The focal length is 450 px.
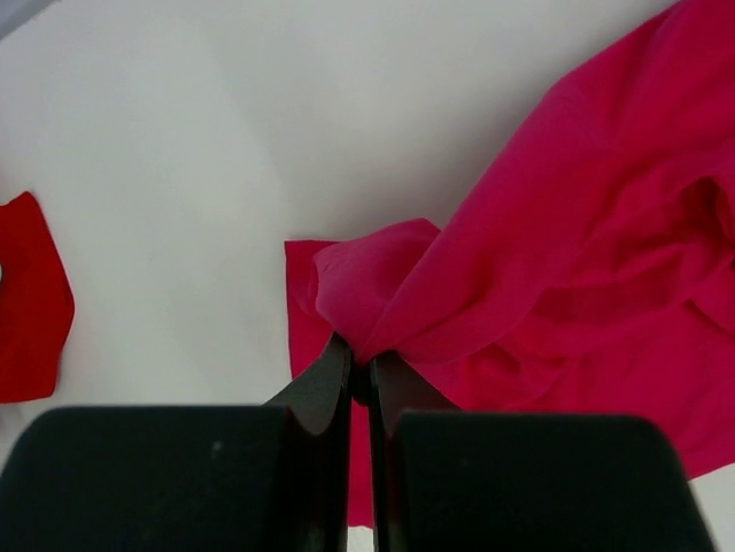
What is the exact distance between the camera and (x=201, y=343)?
32.7cm

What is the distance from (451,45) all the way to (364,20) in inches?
2.49

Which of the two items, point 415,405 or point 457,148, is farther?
point 457,148

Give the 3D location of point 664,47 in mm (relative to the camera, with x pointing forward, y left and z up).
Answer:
(243, -161, 126)

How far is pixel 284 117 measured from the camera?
1.043 ft

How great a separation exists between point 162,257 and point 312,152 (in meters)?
0.14

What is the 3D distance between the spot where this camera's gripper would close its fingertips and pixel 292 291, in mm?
162

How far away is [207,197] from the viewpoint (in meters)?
0.33

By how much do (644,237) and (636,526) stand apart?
0.873 ft

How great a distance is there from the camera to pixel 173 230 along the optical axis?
0.33m

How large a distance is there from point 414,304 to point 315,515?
3.61 inches

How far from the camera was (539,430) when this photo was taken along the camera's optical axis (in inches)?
1.30

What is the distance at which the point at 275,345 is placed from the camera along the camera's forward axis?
31.9 cm

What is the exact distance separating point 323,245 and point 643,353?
8.21 inches

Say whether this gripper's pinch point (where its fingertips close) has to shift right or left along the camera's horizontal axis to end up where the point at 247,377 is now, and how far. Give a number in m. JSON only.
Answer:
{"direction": "left", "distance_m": 0.083}

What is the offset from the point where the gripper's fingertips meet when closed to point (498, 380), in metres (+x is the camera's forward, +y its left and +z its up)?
(0.109, -0.078, -0.040)

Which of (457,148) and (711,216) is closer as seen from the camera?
(711,216)

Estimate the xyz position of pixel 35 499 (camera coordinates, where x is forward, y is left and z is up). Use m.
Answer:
(0.030, 0.022, -0.015)

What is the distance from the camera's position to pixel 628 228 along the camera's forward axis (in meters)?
0.25

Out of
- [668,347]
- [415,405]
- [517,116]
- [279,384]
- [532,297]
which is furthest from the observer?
[279,384]

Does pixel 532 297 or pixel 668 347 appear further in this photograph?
pixel 668 347

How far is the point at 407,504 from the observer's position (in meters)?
0.03

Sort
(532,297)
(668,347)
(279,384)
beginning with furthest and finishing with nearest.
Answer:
(279,384) → (668,347) → (532,297)

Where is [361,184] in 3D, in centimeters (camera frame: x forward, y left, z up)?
(31.0, 0.5, 6.4)

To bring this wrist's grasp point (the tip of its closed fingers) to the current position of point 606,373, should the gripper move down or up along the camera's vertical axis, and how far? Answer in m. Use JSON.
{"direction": "down", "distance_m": 0.038}

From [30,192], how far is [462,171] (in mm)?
329

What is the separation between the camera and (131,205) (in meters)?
0.34
